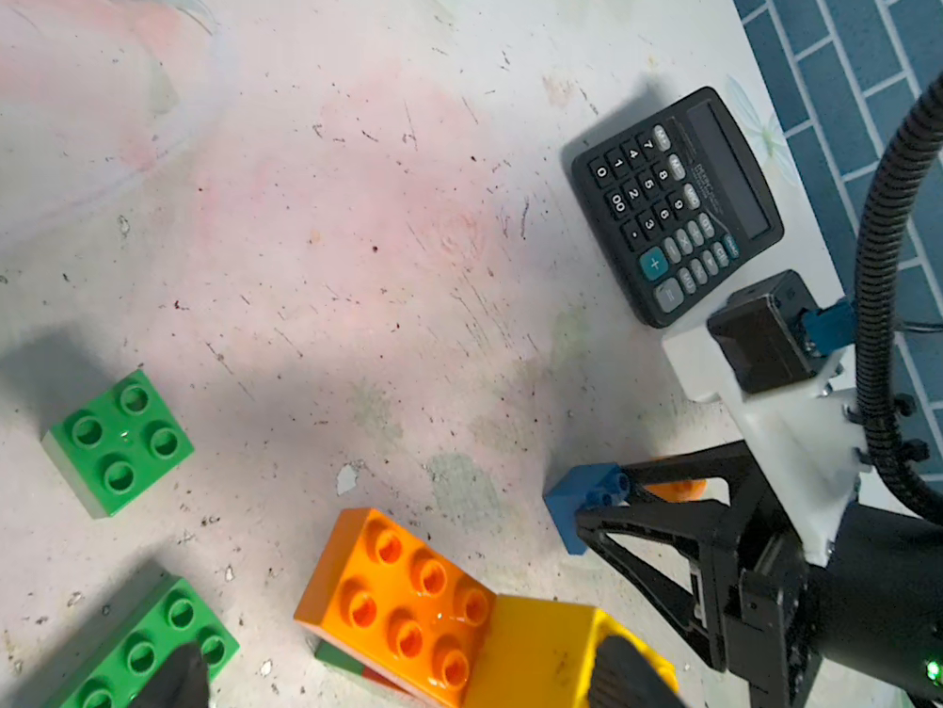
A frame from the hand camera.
Operator: Suppose the green square plastic brick seen at (117, 442) is moved to where the black calculator now sits. Which way does it go in the image, left or right?
Robot: Right.
Operator: Nudging the green square plastic brick seen at (117, 442) so it sits further from the image's vertical centre line means moving it which way, right or left?
Robot: Left.
Operator: If someone looked at this image through the back of the sheet, on which side of the black calculator would they see the orange oblong plastic brick seen at (387, 603), left or right?
Robot: Right.
Operator: In a nearest-first ordering of the green square plastic brick seen at (117, 442) and the black calculator by distance from the camera, would placing the black calculator second be correct or wrong?
Robot: Correct.
